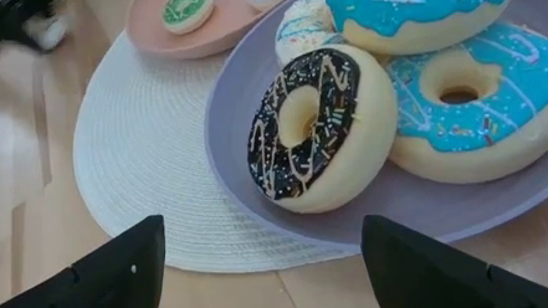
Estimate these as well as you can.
Operator: Compared with the purple plate at pixel 523,189, is the spot at 173,85 farther from the camera?
[1] No
[2] Yes
Robot: 2
Operator: The spot at 60,114 — depth?
[1] 19.0 cm
[2] 36.5 cm
Robot: 2
Operator: Depth reading at the spot at 505,68?
[1] 12.2 cm
[2] 18.1 cm
Robot: 2
Operator: how far away is the spot at 419,206 from the purple plate at pixel 523,189
[1] 8.5 cm
[2] 39.7 cm
[3] 4.0 cm
[4] 18.4 cm
Robot: 3
Operator: What is the distance between the spot at 505,68 and the spot at 60,114, measured point to point?
[1] 35.1 cm
[2] 19.1 cm
Robot: 1
Operator: How far away does the spot at 239,6 sit from the point where this was shot?
[1] 62.5 cm
[2] 33.3 cm
Robot: 2
Operator: For this image, determine the depth of the spot at 139,153.
[1] 13.8 cm
[2] 28.6 cm
Robot: 2
